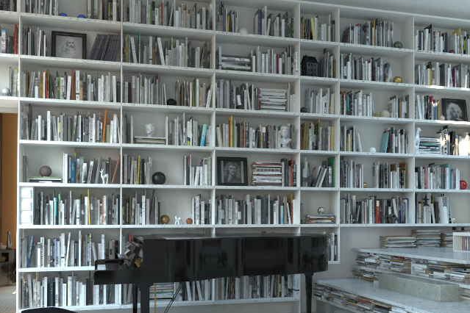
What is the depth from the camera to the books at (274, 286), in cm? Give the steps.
Opposite edges: (275, 275), (274, 296)
Actual span across the line of sight ≈ 21.5 cm
Apparent span = √((275 − 274)² + (296 − 275)²) = 21 px
Focal length ≈ 650 px
Depth = focal length × actual span / apparent span = 650 × 21.5 / 21 = 665.5 cm
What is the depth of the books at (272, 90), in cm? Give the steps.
Opposite edges: (259, 90), (287, 91)
Actual span across the line of sight ≈ 27.8 cm
Apparent span = √((287 − 259)² + (91 − 90)²) = 28 px
Depth = focal length × actual span / apparent span = 650 × 27.8 / 28 = 645.4 cm
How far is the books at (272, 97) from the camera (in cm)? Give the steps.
Opposite edges: (259, 96), (286, 96)
Actual span across the line of sight ≈ 27.0 cm
Apparent span = 286 − 259 = 27 px
Depth = focal length × actual span / apparent span = 650 × 27.0 / 27 = 650.0 cm
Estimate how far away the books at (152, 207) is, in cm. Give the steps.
Opposite edges: (152, 189), (151, 224)
Actual span across the line of sight ≈ 32.5 cm
Apparent span = √((152 − 151)² + (224 − 189)²) = 35 px
Depth = focal length × actual span / apparent span = 650 × 32.5 / 35 = 603.6 cm
